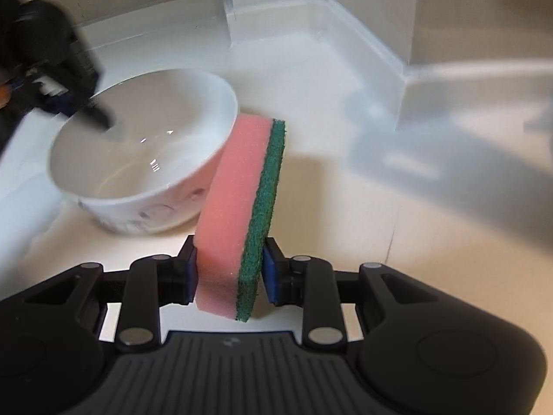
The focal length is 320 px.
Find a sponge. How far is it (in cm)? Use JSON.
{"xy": [236, 213], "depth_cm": 13.6}
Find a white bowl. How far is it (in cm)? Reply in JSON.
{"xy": [142, 176], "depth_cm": 28.6}
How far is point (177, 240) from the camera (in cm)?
24.5
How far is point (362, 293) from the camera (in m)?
0.081
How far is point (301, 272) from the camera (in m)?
0.095
